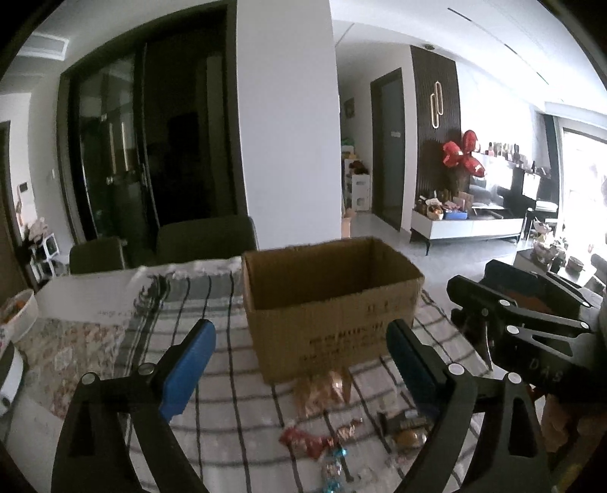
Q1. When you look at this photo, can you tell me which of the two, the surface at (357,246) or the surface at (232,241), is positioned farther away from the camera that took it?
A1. surface at (232,241)

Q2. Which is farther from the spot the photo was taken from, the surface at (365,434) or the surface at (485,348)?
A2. surface at (485,348)

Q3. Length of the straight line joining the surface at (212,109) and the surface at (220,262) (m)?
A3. 1.15

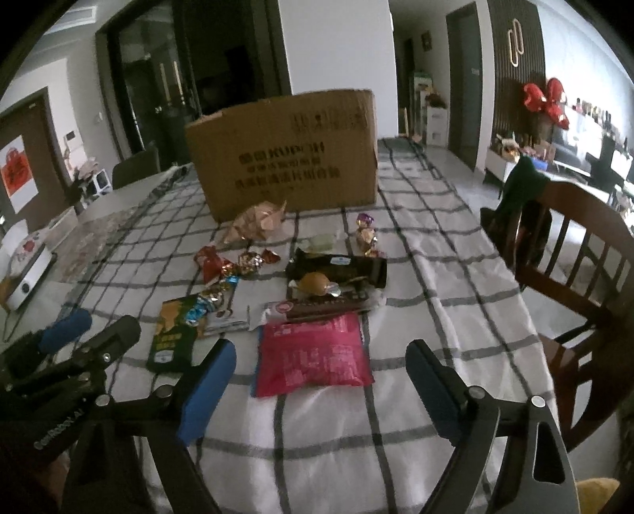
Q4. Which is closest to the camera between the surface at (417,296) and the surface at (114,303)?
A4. surface at (417,296)

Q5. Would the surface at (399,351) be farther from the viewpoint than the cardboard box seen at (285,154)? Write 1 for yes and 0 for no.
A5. 0

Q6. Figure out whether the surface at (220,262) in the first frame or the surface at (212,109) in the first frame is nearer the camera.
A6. surface at (220,262) in the first frame

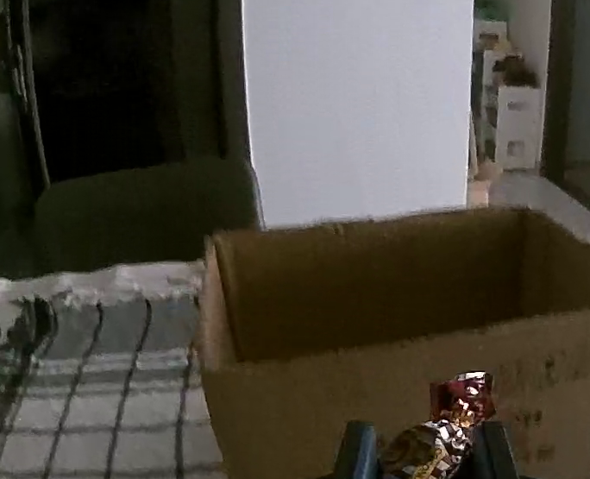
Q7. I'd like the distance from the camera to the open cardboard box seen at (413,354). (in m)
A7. 0.22

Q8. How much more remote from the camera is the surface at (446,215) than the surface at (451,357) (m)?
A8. 0.13

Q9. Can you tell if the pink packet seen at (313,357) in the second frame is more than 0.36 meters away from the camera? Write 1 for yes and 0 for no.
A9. 0

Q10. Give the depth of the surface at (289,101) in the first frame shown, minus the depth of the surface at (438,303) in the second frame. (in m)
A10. 0.94

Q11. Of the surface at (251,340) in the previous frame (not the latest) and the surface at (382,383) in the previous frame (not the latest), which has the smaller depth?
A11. surface at (382,383) in the previous frame (not the latest)

